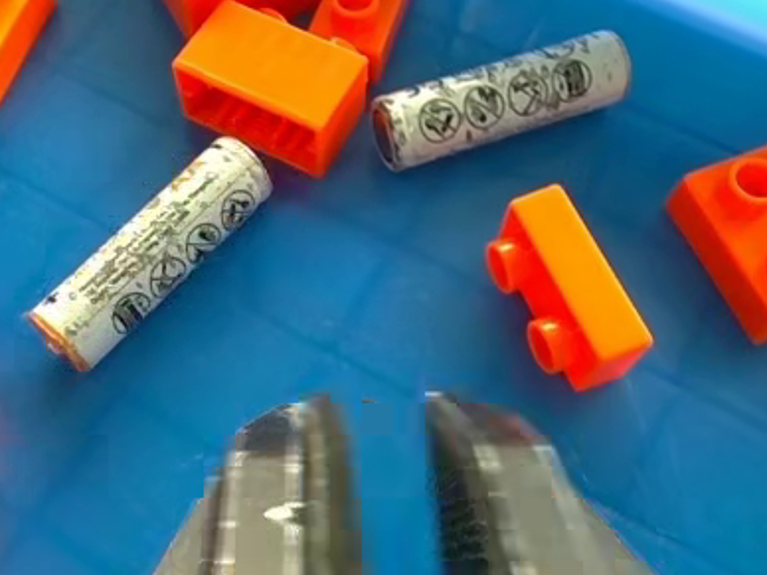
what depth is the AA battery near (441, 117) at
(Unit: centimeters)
14.0 cm

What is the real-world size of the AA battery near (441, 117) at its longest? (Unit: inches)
1.9 in

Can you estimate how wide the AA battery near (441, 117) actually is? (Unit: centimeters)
1.3 cm

